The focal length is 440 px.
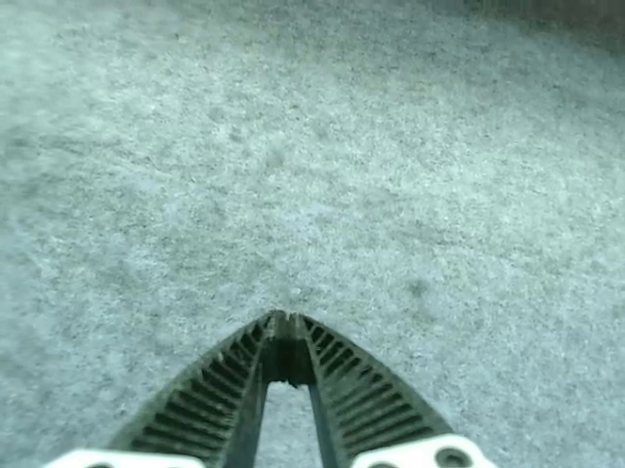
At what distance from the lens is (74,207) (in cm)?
17.6

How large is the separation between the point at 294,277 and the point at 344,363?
82 millimetres

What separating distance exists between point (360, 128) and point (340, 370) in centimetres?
15.6

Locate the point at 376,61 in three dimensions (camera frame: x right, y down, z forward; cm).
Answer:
(3.1, -10.1, 25.4)

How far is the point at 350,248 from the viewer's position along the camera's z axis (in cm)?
19.9

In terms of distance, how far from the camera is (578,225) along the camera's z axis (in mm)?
238

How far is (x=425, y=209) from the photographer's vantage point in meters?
0.218

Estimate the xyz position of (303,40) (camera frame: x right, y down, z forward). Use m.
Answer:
(-0.011, -0.110, 0.248)

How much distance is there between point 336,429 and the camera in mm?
87

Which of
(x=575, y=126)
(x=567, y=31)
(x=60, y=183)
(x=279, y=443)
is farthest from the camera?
(x=567, y=31)

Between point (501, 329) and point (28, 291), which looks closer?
point (28, 291)

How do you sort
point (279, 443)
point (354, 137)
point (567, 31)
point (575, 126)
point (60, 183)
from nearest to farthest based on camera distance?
point (279, 443)
point (60, 183)
point (354, 137)
point (575, 126)
point (567, 31)

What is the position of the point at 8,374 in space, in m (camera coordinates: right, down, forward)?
(-0.105, 0.046, 0.146)

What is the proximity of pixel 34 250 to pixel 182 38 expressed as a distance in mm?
128

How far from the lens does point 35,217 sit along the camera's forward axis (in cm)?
17.0

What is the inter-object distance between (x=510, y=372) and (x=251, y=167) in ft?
0.481

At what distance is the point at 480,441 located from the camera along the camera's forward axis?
0.174 m

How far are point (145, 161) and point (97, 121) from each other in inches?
1.12

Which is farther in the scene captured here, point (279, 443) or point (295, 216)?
point (295, 216)

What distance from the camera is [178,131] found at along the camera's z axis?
0.666 feet

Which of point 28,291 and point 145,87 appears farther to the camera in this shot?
point 145,87

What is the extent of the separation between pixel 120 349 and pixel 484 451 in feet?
0.469

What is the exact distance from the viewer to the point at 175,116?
0.206 metres
